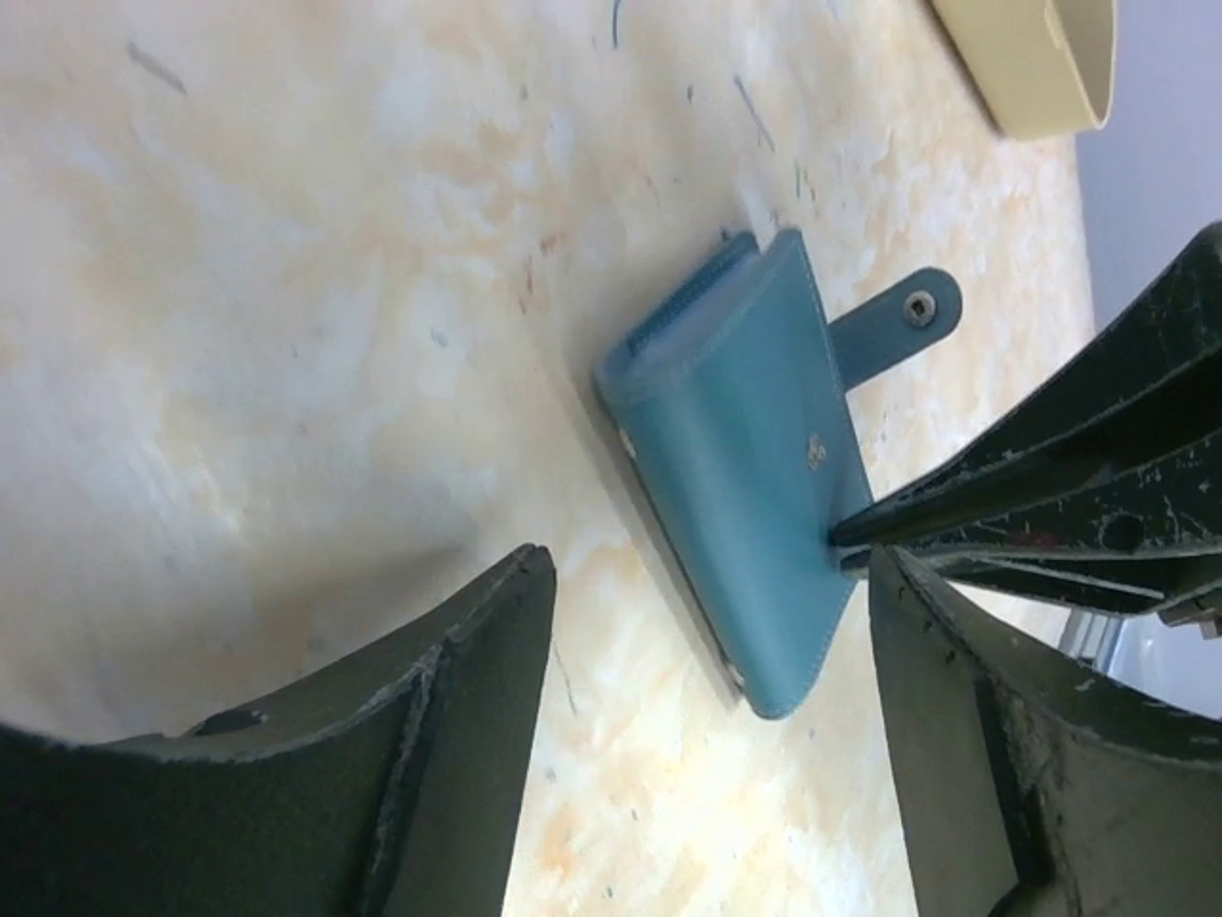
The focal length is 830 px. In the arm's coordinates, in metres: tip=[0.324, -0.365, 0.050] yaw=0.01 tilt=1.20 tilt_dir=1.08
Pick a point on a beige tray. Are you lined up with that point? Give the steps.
Beige tray: at (1035, 46)
Going straight down, the gripper lands at: (567, 561)
Error right in the picture ≈ 0.212 m
Error up in the picture ≈ 0.204 m
Picture right, in the arm's axes = (cos(yaw), sin(yaw)) = (cos(0.01), sin(0.01)) = (1.000, 0.010)
Picture up, in the arm's axes = (-sin(yaw), cos(yaw)) = (-0.010, 1.000)
Move = error right · picture right + error up · picture up = 0.212 · (1.000, 0.010) + 0.204 · (-0.010, 1.000) = (0.210, 0.206) m
Target = tip + move = (0.324, -0.365) + (0.210, 0.206) = (0.534, -0.159) m
Distance to move = √(0.210² + 0.206²) = 0.294 m
Lined up (within 0.02 m)? 0.294 ≥ 0.02, so no
